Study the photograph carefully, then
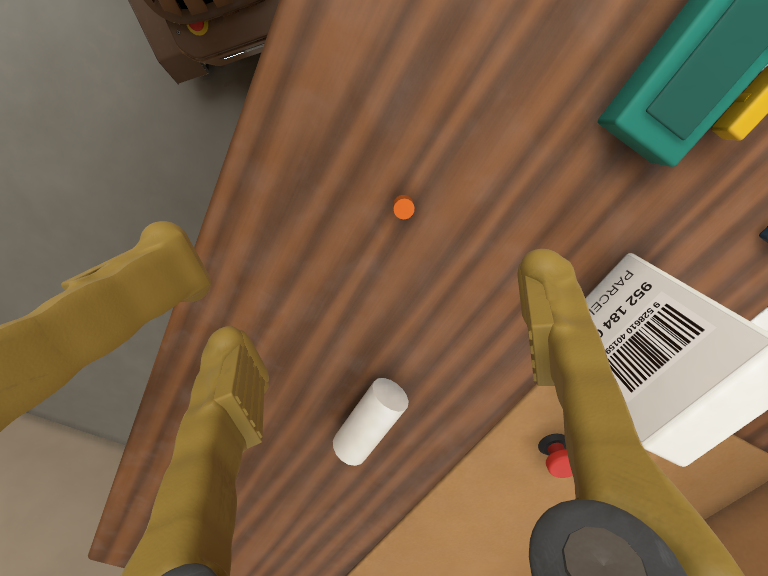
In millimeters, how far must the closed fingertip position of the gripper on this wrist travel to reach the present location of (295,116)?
292

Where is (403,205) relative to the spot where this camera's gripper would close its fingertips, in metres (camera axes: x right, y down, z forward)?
(0.021, -0.099, 0.234)

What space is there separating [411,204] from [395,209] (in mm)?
17

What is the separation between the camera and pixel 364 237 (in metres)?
0.404

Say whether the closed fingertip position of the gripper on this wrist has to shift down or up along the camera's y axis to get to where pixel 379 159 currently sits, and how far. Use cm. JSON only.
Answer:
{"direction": "up", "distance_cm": 14.5}

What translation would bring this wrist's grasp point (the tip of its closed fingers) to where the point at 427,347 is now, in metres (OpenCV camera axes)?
(0.059, 0.067, 0.338)

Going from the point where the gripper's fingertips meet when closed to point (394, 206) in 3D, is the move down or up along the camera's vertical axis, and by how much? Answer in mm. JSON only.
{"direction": "up", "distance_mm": 98}

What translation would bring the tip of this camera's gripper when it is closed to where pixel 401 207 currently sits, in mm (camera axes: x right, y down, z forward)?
(18, -97, 235)

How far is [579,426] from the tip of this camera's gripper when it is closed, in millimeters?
79

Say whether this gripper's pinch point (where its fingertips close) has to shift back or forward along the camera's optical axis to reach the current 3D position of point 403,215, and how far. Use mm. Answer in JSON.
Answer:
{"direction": "forward", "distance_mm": 239}

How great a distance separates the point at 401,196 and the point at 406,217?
2.3cm

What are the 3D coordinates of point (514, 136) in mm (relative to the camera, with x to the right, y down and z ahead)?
(131, -153, 356)

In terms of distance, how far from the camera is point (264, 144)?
14.13 inches

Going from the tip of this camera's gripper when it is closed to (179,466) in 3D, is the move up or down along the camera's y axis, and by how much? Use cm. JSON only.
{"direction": "down", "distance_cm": 3.0}

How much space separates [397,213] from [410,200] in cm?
1.9

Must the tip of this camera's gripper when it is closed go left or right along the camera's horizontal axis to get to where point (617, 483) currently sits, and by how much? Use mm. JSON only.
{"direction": "right", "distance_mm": 37}

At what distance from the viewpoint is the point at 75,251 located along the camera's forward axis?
3.951 ft

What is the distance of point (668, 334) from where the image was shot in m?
0.325

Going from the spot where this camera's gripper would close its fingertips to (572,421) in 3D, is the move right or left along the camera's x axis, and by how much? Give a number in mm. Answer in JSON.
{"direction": "right", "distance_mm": 37}

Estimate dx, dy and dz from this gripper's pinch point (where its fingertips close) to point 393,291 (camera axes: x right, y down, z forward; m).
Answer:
(0.012, -0.008, 0.300)
